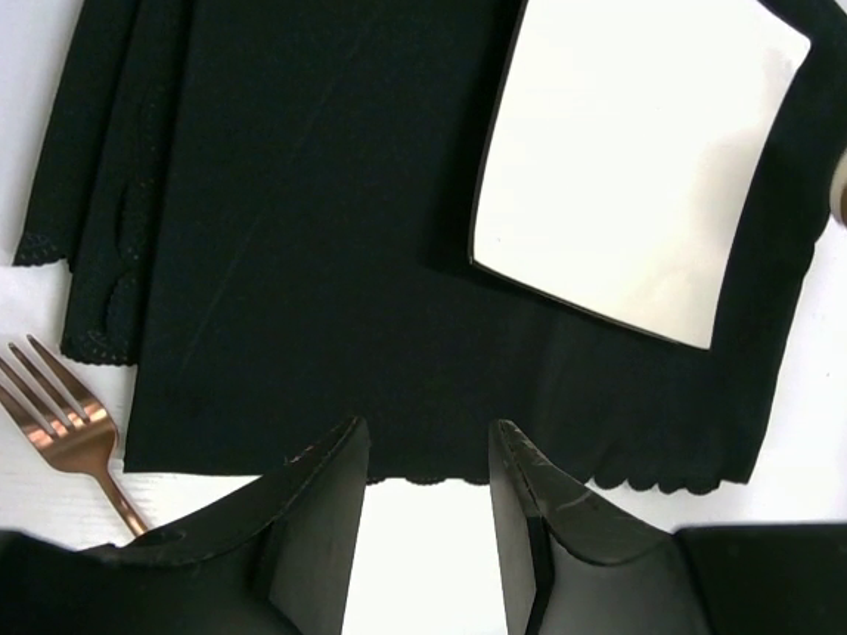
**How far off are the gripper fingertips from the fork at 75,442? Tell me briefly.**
Distance from the fingertips to the fork at 75,442: 16.0 cm.

